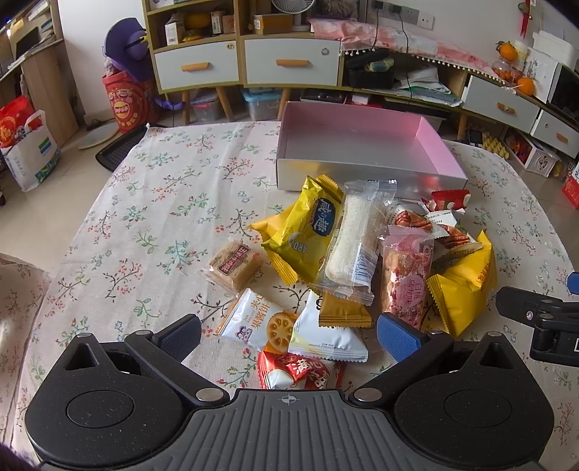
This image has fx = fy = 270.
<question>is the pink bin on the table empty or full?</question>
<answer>it's empty</answer>
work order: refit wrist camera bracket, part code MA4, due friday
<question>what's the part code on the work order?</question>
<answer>MA4</answer>
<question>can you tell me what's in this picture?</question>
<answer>a black gripper reaches over a table with a patterned cloth, where a bunch of snack packets sit in front of a pink bin, with drawers and household clutter behind.</answer>
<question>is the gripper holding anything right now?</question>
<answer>no, its jaws are open and it doesn't seem to be holding anything.</answer>
<question>Depth reading at the white biscuit packet seen at 255,321? Answer in a sentence.</question>
<answer>The white biscuit packet seen at 255,321 appears at a camera distance of 8.6 inches.</answer>
